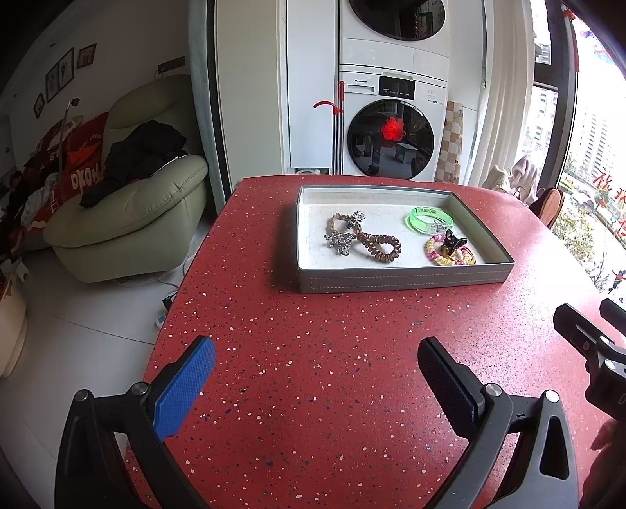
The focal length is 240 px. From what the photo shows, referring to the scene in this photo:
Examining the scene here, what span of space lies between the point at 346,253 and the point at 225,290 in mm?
156

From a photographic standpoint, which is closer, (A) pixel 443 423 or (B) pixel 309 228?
(A) pixel 443 423

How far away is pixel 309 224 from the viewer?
0.362 meters

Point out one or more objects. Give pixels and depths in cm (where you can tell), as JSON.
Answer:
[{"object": "beaded bracelet", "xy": [453, 257]}, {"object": "brown coil hair tie", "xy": [380, 246]}, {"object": "grey tray", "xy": [403, 279], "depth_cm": 25.0}, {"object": "red table", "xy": [313, 352], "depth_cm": 21.0}, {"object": "green sofa", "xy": [129, 211], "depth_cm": 70.5}, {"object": "green bangle", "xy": [430, 220]}]

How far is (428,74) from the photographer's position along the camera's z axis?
0.848 meters

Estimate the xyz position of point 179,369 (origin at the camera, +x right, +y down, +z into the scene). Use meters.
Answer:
(-0.050, 0.037, 0.073)

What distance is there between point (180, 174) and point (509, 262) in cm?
101.1

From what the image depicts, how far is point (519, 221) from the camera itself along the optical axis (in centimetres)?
40.5

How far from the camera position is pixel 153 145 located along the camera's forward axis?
0.858 m

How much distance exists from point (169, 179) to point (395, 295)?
34.24 inches

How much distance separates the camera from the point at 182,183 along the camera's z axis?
29.82 inches

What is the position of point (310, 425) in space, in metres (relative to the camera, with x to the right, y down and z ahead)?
(-0.004, 0.123, 0.160)

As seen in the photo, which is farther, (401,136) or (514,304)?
(401,136)

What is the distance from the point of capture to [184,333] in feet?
0.733

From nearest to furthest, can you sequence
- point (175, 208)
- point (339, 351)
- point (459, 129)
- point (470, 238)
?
point (339, 351) → point (470, 238) → point (175, 208) → point (459, 129)

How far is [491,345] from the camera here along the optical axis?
0.655 feet

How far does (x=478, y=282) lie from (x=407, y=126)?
45.62 inches

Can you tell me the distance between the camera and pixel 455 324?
0.224 m
